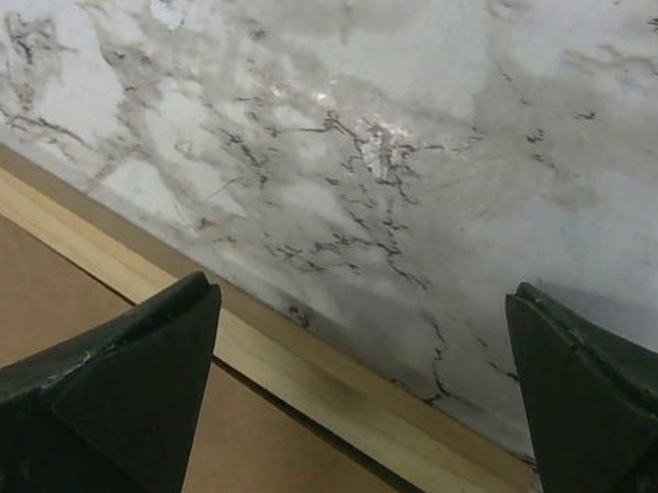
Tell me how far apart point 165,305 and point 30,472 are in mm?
52

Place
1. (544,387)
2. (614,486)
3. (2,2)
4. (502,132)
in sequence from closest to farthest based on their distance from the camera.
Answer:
(614,486)
(544,387)
(502,132)
(2,2)

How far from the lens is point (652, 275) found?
134 millimetres

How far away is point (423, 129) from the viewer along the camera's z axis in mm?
154

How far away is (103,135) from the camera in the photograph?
0.200m

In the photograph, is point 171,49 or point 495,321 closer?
point 495,321

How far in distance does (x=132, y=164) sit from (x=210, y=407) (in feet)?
0.280

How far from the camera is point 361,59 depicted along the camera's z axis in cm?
15.8

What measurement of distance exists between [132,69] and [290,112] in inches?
2.41

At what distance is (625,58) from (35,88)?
0.647 feet

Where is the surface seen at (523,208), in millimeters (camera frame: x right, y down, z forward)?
(52, -10, 145)

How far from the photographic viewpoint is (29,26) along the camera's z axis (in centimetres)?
20.8

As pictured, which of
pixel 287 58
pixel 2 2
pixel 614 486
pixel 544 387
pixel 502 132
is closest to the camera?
pixel 614 486

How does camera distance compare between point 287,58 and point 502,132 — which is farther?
point 287,58

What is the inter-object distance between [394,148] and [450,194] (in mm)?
21

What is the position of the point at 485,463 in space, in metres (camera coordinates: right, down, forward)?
(0.042, 0.058, 0.148)

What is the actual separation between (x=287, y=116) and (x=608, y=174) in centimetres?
9.2

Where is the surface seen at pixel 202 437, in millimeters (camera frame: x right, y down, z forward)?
(-40, 61, 187)

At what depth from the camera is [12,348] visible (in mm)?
220

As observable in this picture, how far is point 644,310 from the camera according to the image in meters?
0.136

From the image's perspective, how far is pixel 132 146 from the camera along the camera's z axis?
196 mm

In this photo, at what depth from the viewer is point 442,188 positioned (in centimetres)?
15.3

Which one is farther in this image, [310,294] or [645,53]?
[310,294]
